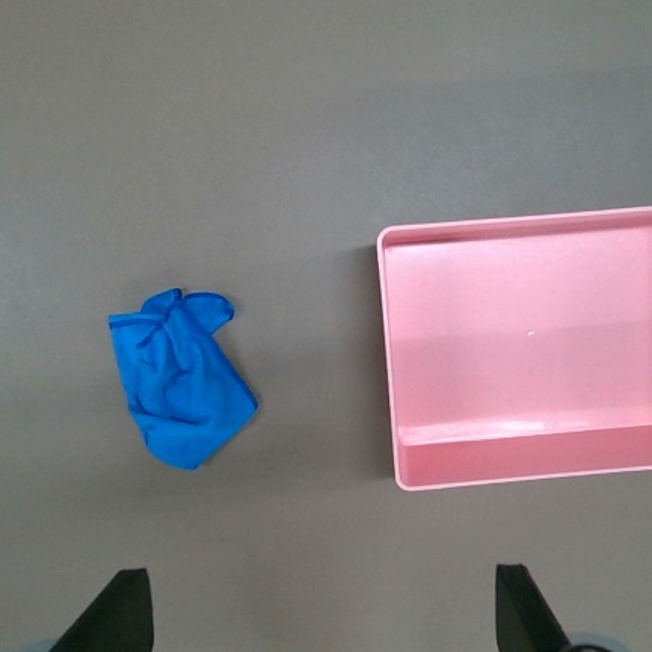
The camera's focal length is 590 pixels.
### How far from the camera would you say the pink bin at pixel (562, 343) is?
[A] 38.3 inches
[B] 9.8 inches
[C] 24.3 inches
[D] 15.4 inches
C

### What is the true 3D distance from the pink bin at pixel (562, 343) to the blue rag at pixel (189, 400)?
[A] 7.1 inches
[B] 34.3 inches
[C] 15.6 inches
C

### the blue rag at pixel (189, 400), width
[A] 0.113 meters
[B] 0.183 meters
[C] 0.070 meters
A

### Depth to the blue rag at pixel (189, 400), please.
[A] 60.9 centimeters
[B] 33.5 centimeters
A

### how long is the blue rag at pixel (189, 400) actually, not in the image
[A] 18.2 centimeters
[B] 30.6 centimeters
A

